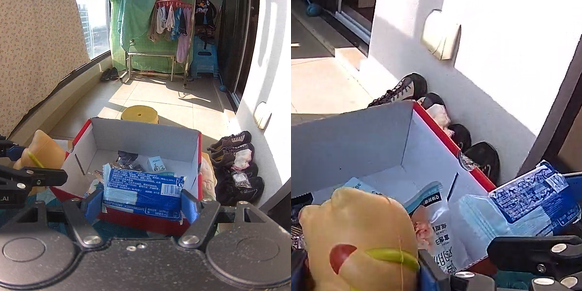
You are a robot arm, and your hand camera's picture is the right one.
Between the spot at pixel <378, 122> and the tan squishy toy at <360, 269>, the object deeper in the scene is the spot at pixel <378, 122>.
Comparing the red shoebox at <311, 157> and the spot at pixel <549, 42>, the smaller distance from the camera belongs to the red shoebox at <311, 157>.
The image puts the spot at pixel <368, 151> at a depth of 0.431 metres.
The distance between the camera and the spot at pixel <319, 197> comes out to 0.410 metres.
The image puts the spot at pixel <507, 137> at a depth of 0.847 metres.
